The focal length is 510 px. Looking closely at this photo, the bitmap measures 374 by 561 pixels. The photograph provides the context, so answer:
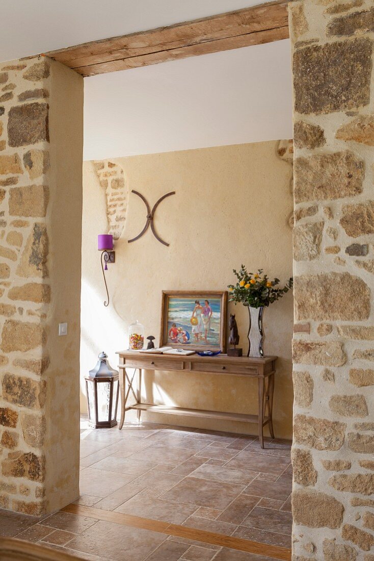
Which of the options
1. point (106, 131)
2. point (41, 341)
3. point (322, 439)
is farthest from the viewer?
point (106, 131)

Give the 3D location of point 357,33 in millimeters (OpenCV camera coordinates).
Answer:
(783, -1129, 2314)

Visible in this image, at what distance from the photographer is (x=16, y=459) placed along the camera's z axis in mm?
3172

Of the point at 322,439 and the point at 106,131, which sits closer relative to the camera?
the point at 322,439

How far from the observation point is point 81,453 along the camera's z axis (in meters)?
4.39

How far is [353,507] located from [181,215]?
12.1 ft

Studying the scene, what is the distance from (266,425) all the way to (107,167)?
10.9 feet

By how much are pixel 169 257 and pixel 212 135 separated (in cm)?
136

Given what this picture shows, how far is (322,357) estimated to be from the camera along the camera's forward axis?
2.32m

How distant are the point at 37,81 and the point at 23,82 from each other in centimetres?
12

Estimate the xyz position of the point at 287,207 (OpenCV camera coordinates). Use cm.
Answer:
(98, -72, 496)

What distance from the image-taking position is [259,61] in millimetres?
3256

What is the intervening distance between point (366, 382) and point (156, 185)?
12.4ft

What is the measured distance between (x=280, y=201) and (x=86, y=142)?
6.63 ft

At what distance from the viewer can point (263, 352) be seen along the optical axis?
4.76 m

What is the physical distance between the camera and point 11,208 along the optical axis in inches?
128

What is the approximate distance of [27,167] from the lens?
3.20m

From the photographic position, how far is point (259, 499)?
11.3 ft

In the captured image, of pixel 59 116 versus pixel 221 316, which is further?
pixel 221 316

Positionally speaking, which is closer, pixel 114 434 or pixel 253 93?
pixel 253 93

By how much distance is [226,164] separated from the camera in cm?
522

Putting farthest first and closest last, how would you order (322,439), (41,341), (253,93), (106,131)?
(106,131)
(253,93)
(41,341)
(322,439)

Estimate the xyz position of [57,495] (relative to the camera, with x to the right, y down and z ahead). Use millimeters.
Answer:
(-823, 1364, 3207)
